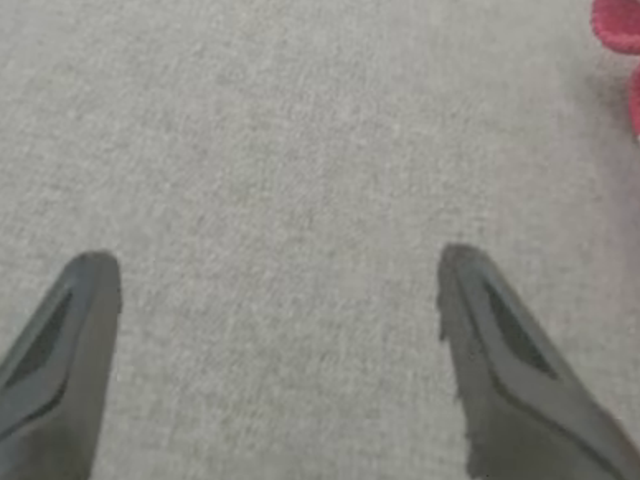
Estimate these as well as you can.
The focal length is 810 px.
Prompt: Farther one, the surface at x=497, y=84 or the surface at x=390, y=472?
Response: the surface at x=497, y=84

Prompt: What's the camera depth reading for the surface at x=513, y=152? (Unit: cm) Roughly is fine.
Response: 22 centimetres

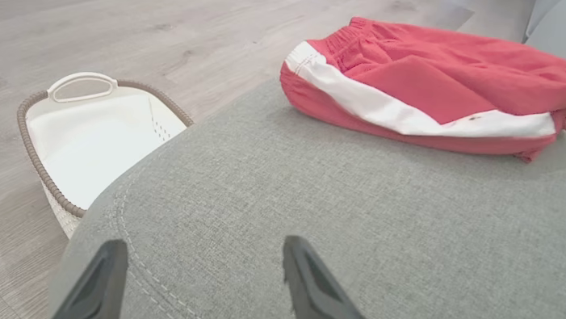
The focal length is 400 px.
Prompt: Farther one, the surface at x=185, y=72 or the surface at x=169, y=164?
Response: the surface at x=185, y=72

Prompt: What's the camera depth reading for the surface at x=215, y=70? (Unit: cm) Roughly is fine.
Response: 111 centimetres

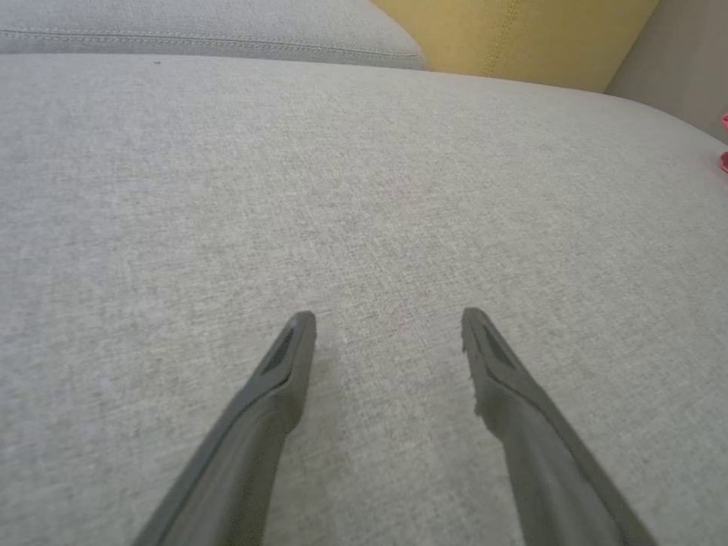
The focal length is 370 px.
Prompt: Farther one, the surface at x=584, y=393 or the surface at x=284, y=168?
Response: the surface at x=284, y=168

Prompt: What's the camera depth reading for the surface at x=671, y=363? (Unit: cm) Roughly is fine.
Response: 13 centimetres

